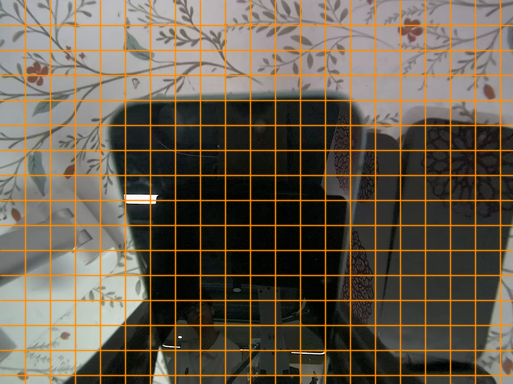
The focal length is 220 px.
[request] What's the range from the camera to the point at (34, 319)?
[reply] 5.7 in.
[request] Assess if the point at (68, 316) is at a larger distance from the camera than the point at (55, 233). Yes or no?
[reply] Yes.
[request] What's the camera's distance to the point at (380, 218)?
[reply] 5.8 in.
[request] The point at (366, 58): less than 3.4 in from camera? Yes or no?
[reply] No.
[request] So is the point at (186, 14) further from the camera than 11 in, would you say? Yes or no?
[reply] No.
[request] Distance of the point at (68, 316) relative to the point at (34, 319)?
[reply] 0.9 in.
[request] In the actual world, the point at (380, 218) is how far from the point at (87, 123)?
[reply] 8.3 in.
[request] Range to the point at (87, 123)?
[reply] 5.7 in.
